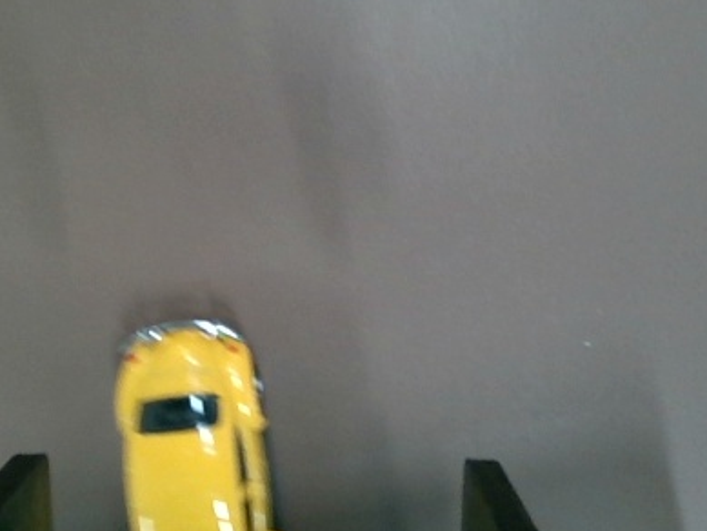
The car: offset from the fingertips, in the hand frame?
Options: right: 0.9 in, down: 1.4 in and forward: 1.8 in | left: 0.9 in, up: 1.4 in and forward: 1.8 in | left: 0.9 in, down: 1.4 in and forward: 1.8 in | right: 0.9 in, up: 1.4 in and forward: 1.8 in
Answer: left: 0.9 in, down: 1.4 in and forward: 1.8 in
